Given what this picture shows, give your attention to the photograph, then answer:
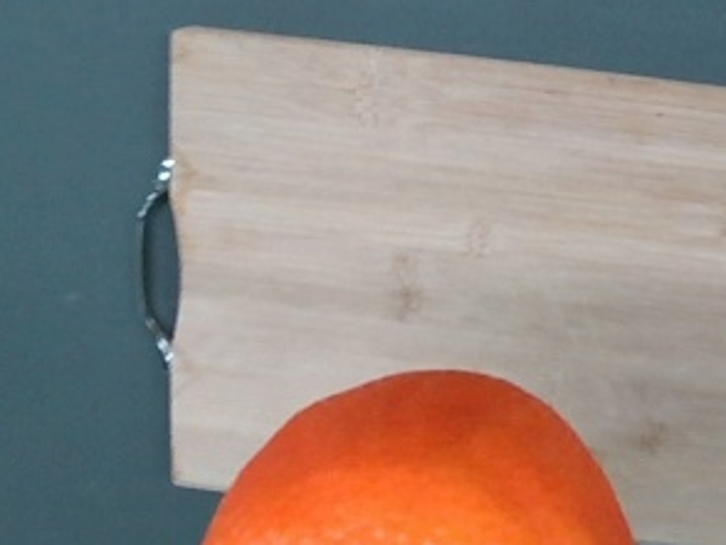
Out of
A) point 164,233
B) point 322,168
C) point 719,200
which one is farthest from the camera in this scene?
point 164,233

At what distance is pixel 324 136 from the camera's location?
0.456 meters

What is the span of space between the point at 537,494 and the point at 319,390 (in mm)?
373

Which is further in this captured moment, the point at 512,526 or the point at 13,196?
the point at 13,196

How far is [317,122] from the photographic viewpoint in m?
0.455

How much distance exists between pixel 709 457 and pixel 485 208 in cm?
17.4

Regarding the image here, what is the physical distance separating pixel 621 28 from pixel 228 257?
8.57 inches

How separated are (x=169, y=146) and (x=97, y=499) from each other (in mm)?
206

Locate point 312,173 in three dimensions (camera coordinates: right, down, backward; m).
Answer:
(-0.023, -0.047, -0.463)

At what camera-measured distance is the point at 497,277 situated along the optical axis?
1.510 ft

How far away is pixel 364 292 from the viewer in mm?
476

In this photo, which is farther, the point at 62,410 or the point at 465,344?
the point at 62,410

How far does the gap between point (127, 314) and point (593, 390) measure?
9.58 inches

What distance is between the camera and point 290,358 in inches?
19.45

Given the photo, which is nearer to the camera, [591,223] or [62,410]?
[591,223]

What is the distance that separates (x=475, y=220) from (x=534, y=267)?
0.037 m

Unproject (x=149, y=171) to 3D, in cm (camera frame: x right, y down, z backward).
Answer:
(-10.3, -5.0, -49.0)

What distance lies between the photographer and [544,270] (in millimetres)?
455

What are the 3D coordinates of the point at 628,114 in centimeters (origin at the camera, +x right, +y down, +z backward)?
(12.1, -7.2, -42.7)

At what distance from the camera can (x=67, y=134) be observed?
0.491m

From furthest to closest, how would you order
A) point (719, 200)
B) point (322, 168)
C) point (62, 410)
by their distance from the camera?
point (62, 410)
point (322, 168)
point (719, 200)

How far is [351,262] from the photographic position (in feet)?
1.549

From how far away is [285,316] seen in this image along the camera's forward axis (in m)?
0.488
